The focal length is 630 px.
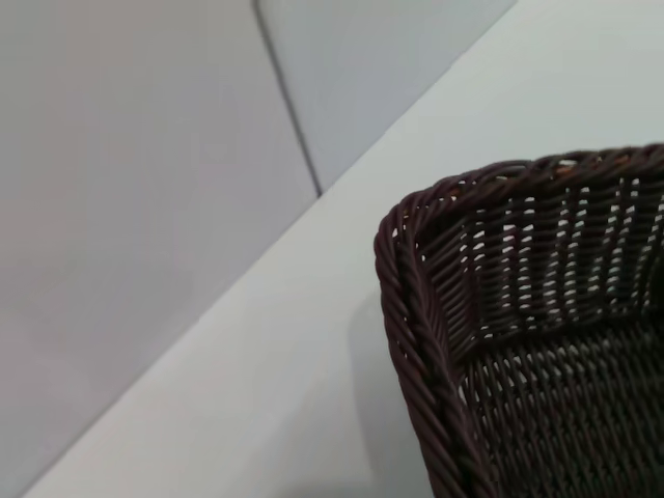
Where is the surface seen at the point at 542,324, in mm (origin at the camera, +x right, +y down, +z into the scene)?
(127, 43, 374)

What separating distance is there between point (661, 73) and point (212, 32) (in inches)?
13.55

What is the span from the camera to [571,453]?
0.329m

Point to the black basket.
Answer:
[436,311]

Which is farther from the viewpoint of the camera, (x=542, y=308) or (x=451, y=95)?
(x=451, y=95)

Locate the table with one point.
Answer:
(259, 354)

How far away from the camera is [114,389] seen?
40.8 centimetres

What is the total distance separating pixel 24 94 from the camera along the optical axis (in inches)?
10.73

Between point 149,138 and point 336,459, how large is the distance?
0.206 meters

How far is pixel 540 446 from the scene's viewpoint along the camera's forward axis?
0.336 metres

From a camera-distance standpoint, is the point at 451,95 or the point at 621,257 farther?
the point at 451,95

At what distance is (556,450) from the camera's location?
13.09 inches

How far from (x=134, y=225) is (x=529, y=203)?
21.3cm

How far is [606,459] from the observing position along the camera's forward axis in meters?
0.323

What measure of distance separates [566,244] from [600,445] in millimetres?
106

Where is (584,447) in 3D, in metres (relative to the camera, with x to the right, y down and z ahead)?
(0.134, 0.101, 0.330)

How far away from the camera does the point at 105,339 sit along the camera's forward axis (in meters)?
0.380

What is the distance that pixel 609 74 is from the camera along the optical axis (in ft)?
1.613
